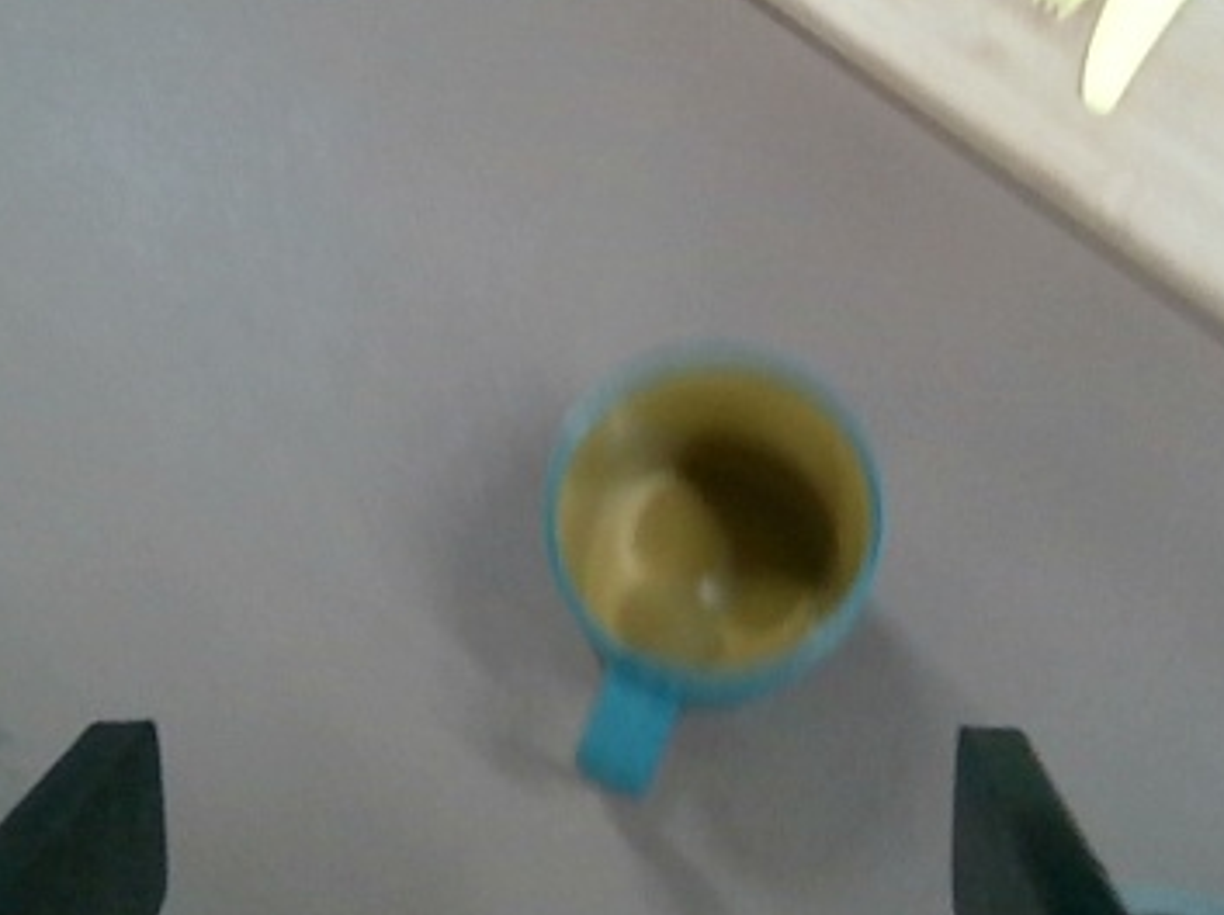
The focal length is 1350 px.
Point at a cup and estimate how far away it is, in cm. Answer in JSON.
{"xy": [726, 559], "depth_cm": 34.9}
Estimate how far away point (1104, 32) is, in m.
0.471
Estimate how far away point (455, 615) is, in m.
0.410
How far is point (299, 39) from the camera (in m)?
0.494
